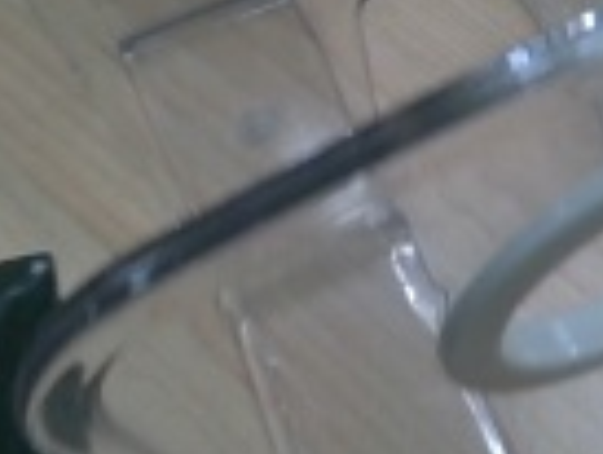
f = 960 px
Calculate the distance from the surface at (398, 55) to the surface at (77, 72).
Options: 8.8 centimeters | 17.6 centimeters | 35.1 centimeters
8.8 centimeters
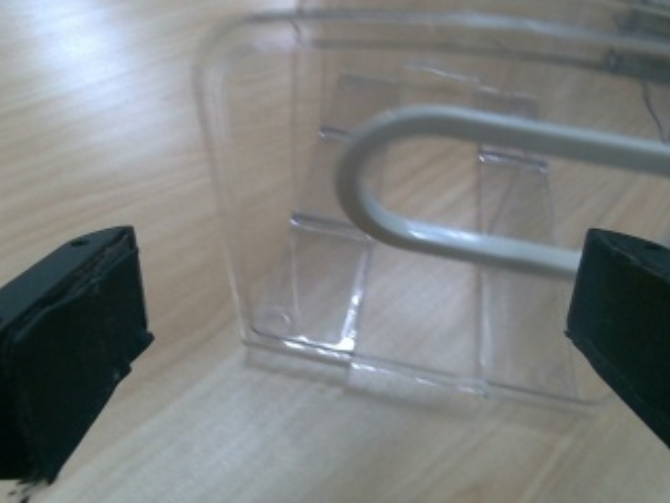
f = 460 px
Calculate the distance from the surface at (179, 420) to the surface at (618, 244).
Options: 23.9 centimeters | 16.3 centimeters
16.3 centimeters
